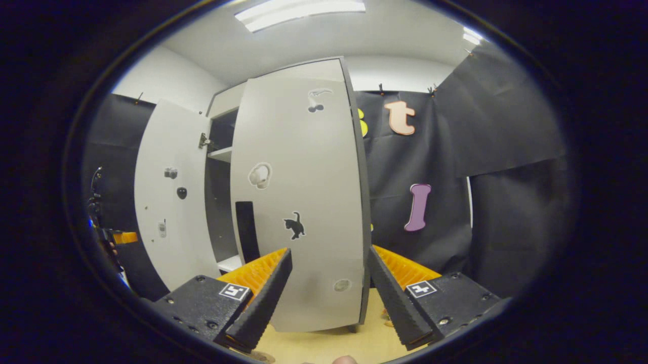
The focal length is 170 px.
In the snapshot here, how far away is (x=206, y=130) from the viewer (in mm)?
421

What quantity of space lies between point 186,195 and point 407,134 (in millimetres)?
1113

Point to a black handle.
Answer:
(246,230)

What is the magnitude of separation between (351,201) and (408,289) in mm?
269

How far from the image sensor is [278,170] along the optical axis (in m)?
0.328

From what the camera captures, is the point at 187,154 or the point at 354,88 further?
the point at 354,88

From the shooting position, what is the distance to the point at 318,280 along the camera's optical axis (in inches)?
12.43

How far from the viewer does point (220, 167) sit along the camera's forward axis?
515 mm

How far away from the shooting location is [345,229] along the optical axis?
1.072 feet

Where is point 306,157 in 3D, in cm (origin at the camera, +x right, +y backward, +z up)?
(-3.9, -33.4, 6.6)

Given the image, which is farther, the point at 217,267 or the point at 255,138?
the point at 217,267

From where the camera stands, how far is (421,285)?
0.064 m

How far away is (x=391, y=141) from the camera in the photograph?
88.3cm

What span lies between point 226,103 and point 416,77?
4.670 ft

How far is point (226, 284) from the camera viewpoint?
65mm

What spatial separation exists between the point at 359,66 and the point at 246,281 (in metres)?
1.644

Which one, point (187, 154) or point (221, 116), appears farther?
point (221, 116)

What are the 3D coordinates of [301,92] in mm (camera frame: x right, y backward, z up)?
(-59, -345, 265)
